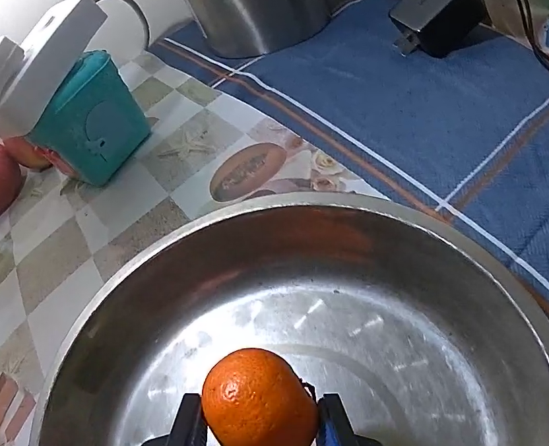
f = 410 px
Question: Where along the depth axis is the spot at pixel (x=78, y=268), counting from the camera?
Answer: 25.0 centimetres.

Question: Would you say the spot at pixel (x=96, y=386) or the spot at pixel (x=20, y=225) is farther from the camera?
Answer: The spot at pixel (x=20, y=225).

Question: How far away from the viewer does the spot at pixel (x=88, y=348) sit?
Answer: 17.8 centimetres.

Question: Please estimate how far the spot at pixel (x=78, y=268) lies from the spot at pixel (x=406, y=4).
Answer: 30.5 centimetres.

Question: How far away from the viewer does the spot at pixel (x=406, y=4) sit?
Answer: 26.6 centimetres.

